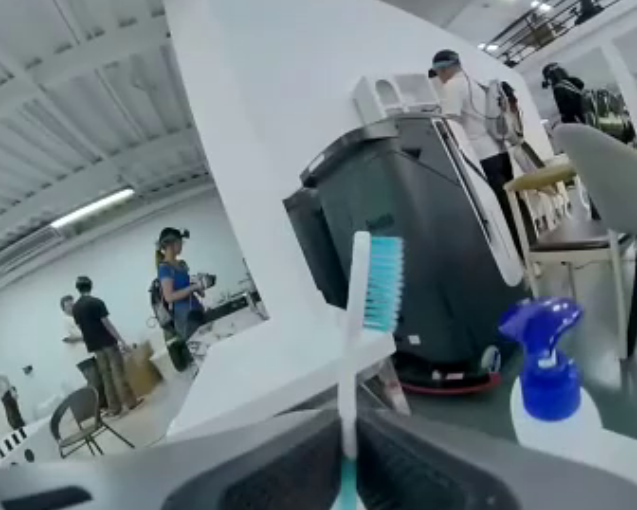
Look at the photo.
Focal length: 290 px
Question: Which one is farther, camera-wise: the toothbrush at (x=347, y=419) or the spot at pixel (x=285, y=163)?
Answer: spot at pixel (x=285, y=163)

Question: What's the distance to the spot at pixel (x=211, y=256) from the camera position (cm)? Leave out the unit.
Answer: 430.4

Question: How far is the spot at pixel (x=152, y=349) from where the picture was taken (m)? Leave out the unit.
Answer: 4.028

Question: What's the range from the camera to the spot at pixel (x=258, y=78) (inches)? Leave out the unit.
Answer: 83.9

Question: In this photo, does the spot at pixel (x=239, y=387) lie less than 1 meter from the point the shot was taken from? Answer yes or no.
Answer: yes

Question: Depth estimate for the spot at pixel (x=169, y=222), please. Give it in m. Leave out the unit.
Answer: 4.222

